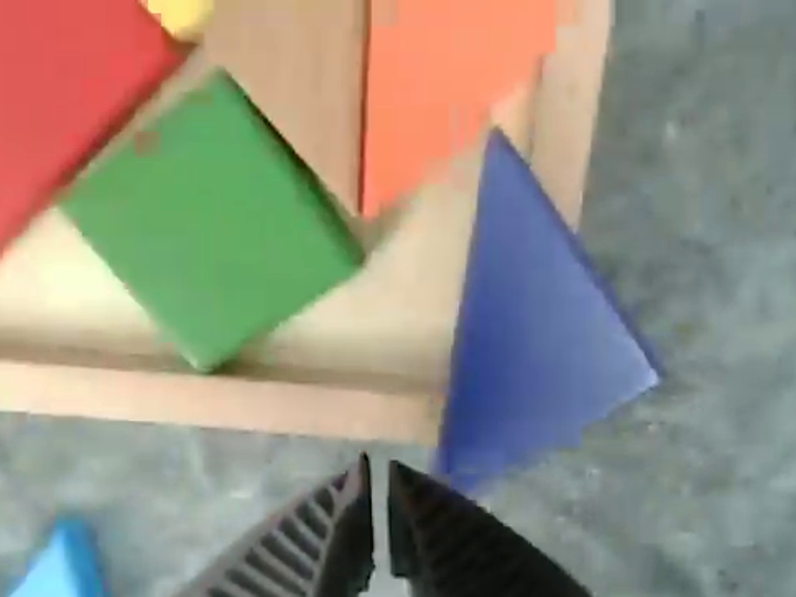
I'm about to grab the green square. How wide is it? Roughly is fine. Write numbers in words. Thirty-three millimetres.
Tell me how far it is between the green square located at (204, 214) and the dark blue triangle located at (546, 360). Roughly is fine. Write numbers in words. Fifty-six millimetres.
